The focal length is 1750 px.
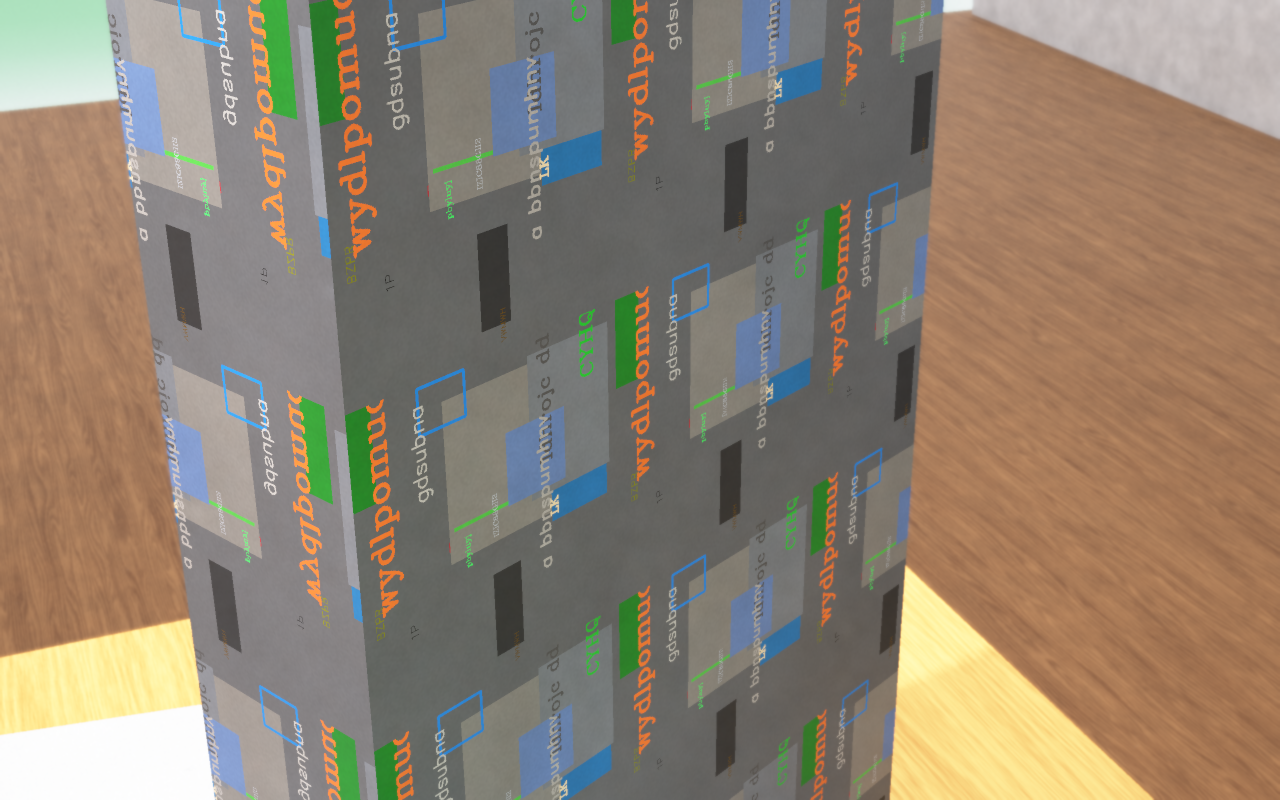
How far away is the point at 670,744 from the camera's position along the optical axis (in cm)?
41.1

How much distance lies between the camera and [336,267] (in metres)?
0.291

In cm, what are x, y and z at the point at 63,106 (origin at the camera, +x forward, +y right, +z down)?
(460.9, -151.9, -77.3)

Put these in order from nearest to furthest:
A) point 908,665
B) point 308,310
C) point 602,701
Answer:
point 308,310, point 602,701, point 908,665

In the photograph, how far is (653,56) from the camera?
33.7 cm

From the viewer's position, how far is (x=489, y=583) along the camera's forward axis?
34.4 cm

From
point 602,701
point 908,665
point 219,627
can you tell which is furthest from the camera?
point 908,665

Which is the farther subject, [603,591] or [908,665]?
[908,665]

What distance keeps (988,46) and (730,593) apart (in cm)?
494.1

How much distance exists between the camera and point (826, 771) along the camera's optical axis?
0.474m

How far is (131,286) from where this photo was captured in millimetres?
3439

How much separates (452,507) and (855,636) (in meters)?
0.170

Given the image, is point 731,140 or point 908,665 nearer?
point 731,140

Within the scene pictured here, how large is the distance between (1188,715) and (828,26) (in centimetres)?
191.9

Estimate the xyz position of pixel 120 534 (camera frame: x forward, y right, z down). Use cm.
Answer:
(255.0, -75.7, 19.6)

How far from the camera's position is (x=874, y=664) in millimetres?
478

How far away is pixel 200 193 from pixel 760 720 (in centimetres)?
20.6

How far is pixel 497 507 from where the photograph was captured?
1.113 ft

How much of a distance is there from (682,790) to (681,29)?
18.4 centimetres

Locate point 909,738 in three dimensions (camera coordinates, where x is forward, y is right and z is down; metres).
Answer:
(0.559, 0.086, 0.108)

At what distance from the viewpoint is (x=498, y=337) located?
1.069 ft

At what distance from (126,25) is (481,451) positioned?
0.099m
